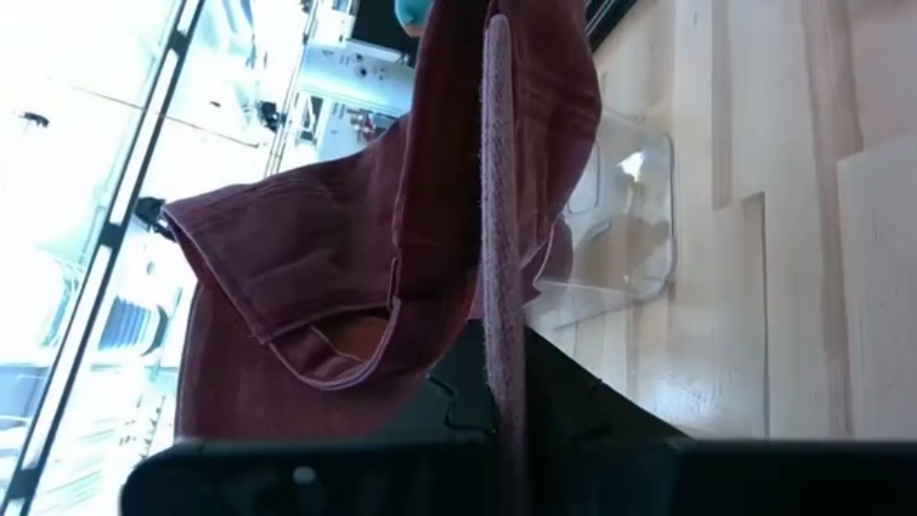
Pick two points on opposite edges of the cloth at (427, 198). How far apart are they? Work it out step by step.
Physical span ≈ 17.2 cm
Opposite edges: (179, 388), (594, 72)
Span in pixels = √((594 - 179)² + (388 - 72)²) = 522 px
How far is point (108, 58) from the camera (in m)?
2.699
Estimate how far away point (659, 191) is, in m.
0.389
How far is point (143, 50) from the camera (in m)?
2.838
